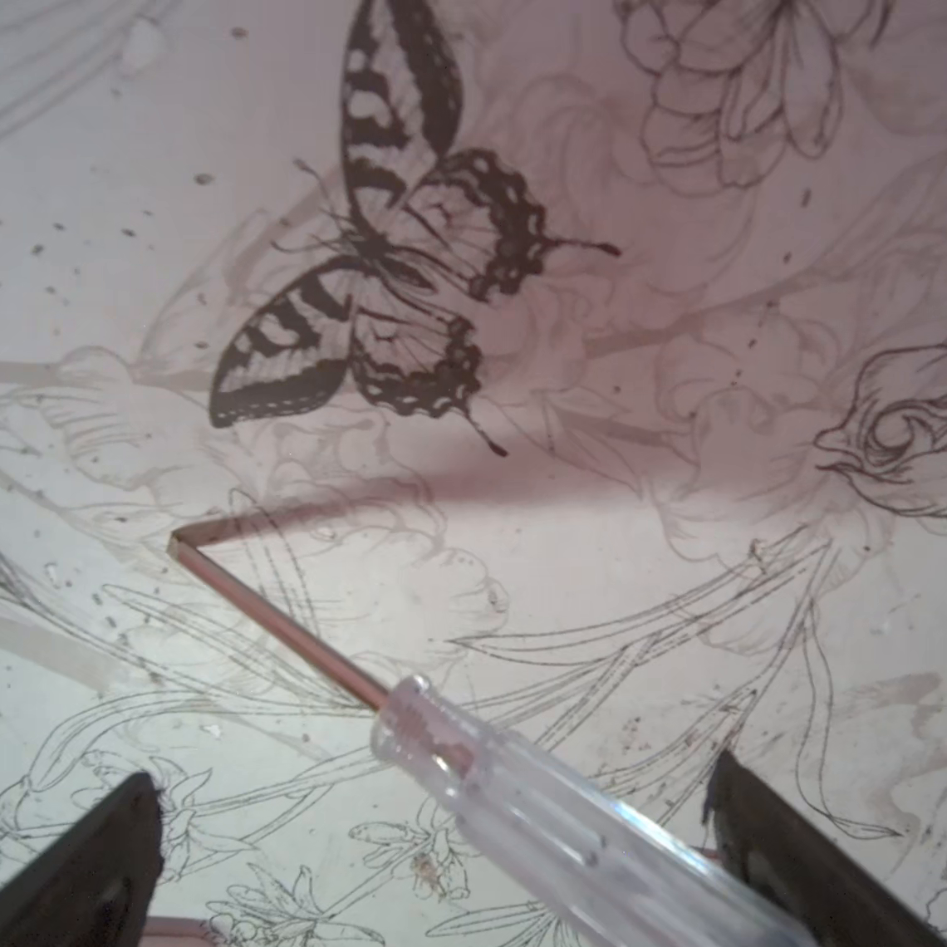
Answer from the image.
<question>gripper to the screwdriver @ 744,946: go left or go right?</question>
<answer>right</answer>
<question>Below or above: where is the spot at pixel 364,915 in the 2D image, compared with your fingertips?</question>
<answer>below</answer>
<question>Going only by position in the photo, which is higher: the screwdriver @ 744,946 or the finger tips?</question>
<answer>the finger tips</answer>
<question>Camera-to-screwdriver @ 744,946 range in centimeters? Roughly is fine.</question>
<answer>approximately 7 cm</answer>
